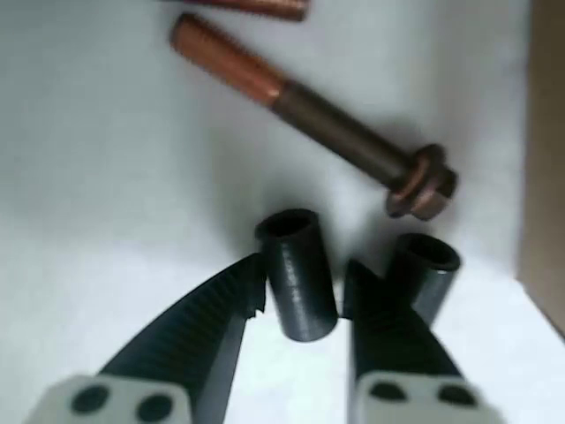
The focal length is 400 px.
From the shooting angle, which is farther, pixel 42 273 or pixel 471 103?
pixel 42 273

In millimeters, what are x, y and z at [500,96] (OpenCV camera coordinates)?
(49, -27, 93)

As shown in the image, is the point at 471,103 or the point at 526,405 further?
the point at 526,405

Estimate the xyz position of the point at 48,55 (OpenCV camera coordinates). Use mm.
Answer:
(-59, -38, 96)

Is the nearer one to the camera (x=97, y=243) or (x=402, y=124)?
(x=402, y=124)

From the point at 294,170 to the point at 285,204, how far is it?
10mm

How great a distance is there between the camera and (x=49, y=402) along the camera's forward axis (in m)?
0.070

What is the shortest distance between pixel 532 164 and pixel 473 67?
0.030m

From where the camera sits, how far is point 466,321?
0.395 ft

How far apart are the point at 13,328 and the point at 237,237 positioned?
0.291 ft

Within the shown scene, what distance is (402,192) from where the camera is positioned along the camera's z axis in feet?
0.316

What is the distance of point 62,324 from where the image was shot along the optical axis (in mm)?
134

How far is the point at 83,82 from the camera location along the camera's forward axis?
9.9cm

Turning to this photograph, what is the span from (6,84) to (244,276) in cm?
7.9

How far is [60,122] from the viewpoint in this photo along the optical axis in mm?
103

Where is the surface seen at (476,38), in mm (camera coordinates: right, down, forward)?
(41, -38, 88)

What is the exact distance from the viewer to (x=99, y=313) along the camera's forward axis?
131 mm

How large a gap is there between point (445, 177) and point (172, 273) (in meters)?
0.082

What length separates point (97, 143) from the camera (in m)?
0.105

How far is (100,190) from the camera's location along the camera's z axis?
111 mm
